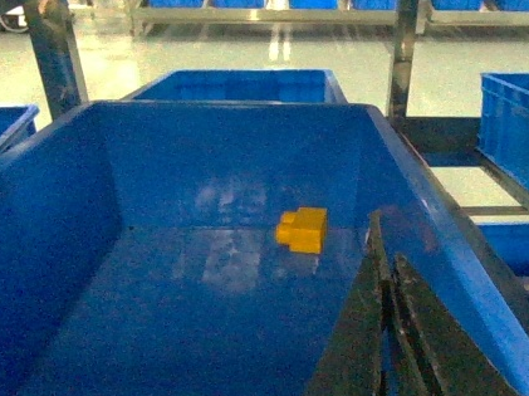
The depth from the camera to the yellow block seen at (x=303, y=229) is 61.0 centimeters.
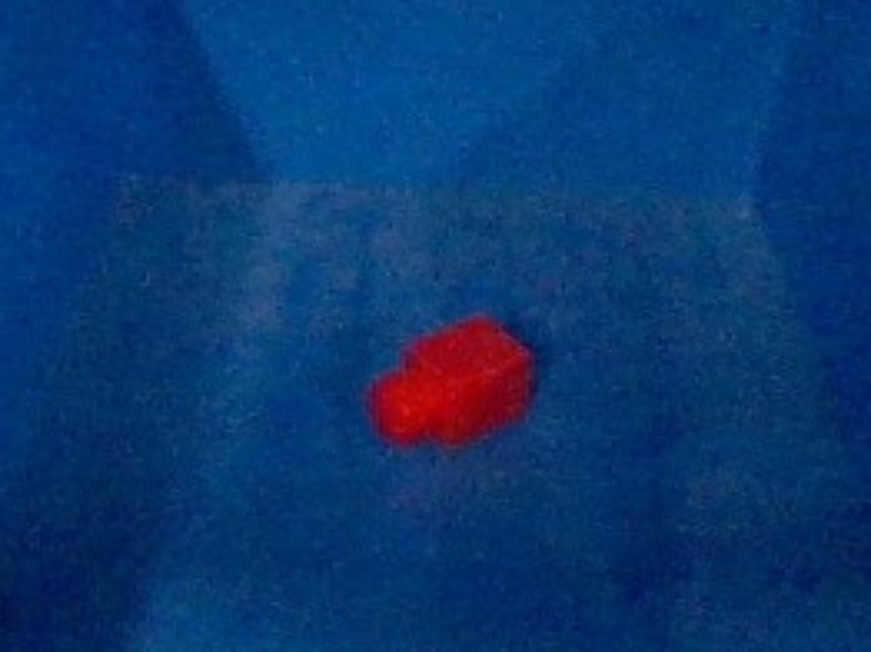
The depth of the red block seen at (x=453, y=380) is 49.3 centimeters.
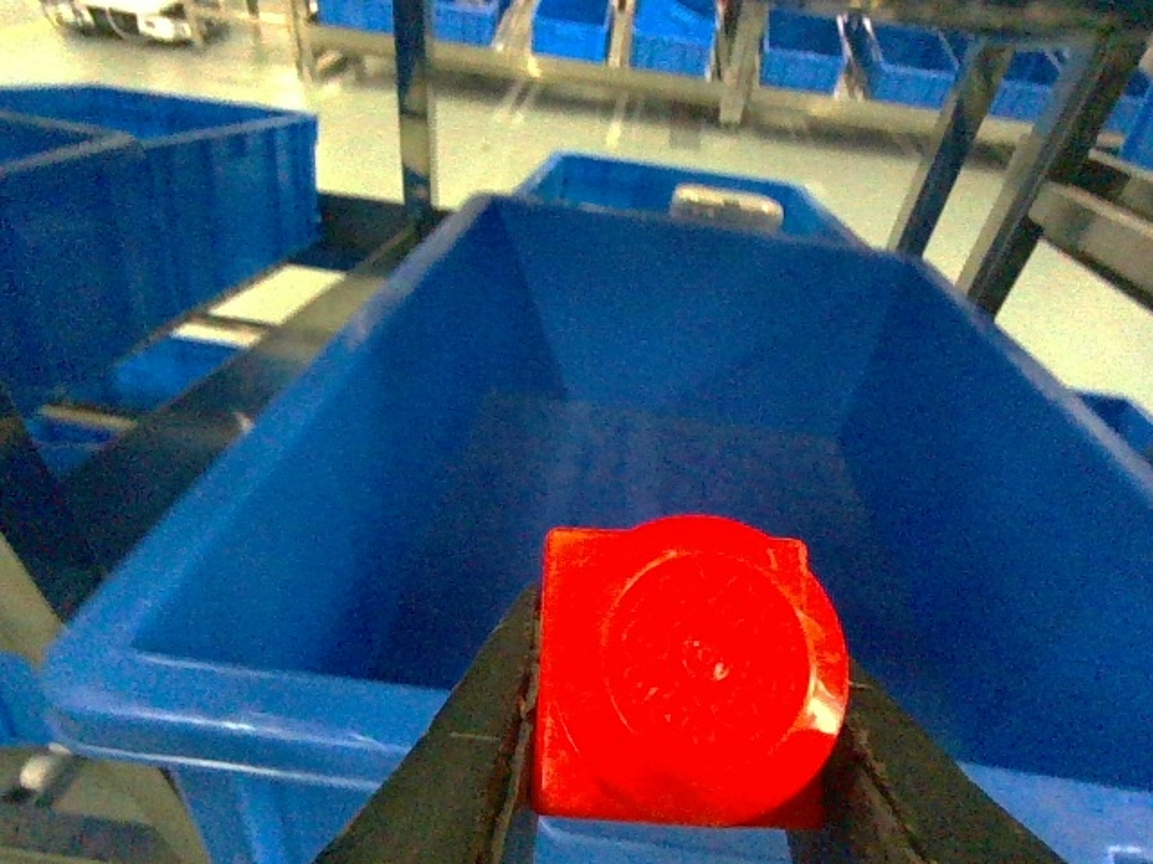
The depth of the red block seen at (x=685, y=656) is 7.0 centimeters.
